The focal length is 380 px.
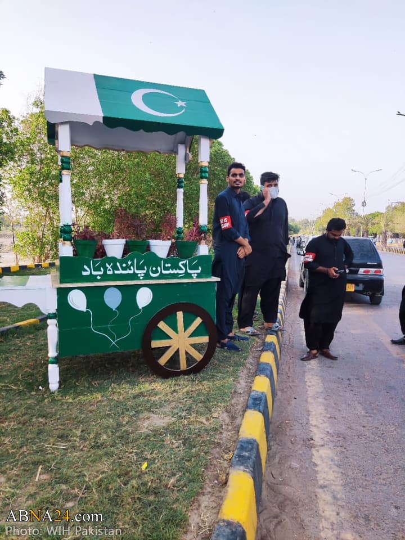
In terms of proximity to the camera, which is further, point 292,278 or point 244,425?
point 292,278

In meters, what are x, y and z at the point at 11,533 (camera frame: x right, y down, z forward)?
(-0.84, 1.15, 1.65)

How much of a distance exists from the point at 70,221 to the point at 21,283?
680mm

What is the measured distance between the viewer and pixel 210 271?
11.8ft

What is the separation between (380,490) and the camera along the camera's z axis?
222 centimetres

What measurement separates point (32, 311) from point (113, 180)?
6714 mm

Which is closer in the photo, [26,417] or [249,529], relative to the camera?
[249,529]

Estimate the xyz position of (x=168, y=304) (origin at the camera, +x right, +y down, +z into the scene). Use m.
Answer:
(-0.31, 0.31, 3.38)

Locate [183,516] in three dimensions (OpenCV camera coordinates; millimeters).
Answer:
(-90, 1139, 1744)

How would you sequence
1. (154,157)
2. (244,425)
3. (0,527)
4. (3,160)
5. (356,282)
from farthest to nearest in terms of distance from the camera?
(154,157) > (3,160) > (356,282) > (244,425) > (0,527)

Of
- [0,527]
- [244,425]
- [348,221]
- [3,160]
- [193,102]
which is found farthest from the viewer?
[348,221]

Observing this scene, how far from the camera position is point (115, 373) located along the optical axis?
3.48 meters

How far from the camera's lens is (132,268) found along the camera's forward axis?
3.21 meters

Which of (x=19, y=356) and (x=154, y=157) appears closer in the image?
(x=19, y=356)

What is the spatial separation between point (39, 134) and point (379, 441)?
13.3 metres

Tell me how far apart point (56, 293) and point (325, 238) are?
2979 mm

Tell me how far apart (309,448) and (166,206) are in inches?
404

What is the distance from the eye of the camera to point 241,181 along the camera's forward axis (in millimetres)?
4125

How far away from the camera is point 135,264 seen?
127 inches

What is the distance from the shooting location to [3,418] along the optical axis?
2588 mm

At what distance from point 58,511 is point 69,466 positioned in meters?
0.33

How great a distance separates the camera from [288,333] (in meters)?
5.79

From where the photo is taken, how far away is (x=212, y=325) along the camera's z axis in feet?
11.7
